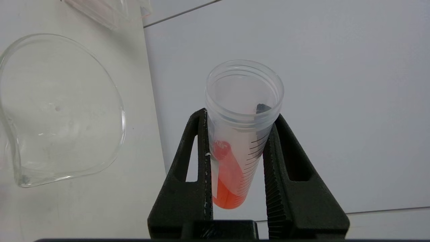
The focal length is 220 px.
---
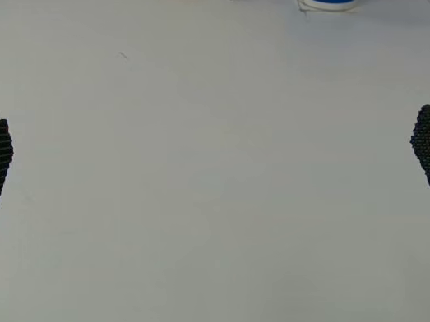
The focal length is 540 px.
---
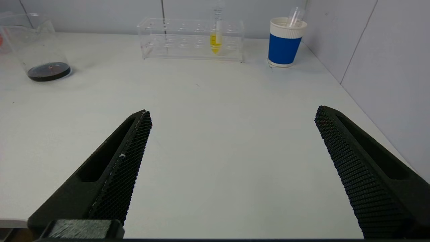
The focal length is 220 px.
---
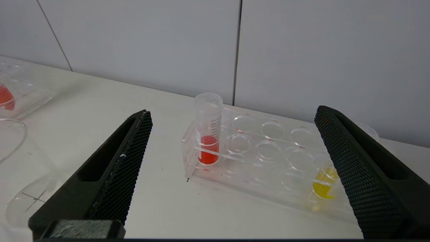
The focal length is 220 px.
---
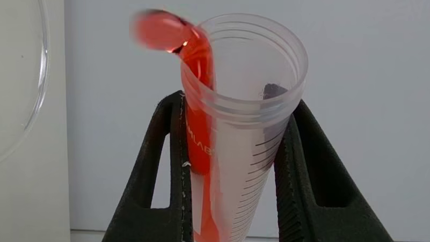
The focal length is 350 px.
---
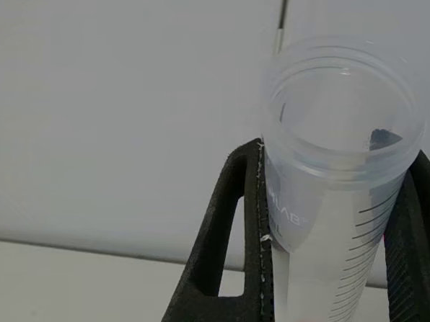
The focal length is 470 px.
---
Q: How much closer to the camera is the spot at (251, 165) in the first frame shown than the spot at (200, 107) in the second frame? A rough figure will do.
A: 281 millimeters
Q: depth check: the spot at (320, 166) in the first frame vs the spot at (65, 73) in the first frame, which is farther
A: The spot at (320, 166) in the first frame
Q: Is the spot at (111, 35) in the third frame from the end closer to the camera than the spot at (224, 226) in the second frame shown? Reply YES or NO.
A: NO
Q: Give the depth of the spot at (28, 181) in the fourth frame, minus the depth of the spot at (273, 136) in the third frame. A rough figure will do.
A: -95 millimeters
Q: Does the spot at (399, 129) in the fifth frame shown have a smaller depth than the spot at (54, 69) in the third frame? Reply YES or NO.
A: YES
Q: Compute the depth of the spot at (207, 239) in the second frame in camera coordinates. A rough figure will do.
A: Approx. 283 millimeters
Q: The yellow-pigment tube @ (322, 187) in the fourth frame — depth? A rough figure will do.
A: Approx. 246 millimeters
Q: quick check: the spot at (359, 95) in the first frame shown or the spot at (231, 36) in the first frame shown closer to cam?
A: The spot at (359, 95) in the first frame shown
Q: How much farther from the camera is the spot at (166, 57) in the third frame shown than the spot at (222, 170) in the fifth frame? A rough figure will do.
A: 435 millimeters
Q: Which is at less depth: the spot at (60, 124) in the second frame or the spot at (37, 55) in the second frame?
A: The spot at (60, 124) in the second frame
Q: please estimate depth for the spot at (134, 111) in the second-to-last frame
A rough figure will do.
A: Approx. 375 millimeters
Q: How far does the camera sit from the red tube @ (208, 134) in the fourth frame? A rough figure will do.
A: Approx. 247 millimeters
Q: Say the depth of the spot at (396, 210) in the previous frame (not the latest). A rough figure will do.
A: Approx. 370 millimeters
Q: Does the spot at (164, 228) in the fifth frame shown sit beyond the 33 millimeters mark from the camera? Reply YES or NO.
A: YES
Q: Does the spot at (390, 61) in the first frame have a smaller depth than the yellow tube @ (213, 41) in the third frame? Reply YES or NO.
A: YES
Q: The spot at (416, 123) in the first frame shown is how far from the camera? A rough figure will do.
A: Approx. 310 millimeters
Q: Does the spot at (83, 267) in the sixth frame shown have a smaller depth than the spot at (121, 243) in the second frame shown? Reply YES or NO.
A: NO
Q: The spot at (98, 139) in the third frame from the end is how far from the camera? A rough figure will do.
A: Approx. 355 millimeters
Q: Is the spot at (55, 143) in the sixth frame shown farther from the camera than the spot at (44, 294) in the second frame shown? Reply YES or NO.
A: YES
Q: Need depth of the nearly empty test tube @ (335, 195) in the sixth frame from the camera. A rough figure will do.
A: Approx. 71 millimeters
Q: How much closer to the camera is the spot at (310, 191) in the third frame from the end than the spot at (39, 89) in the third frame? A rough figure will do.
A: 127 millimeters
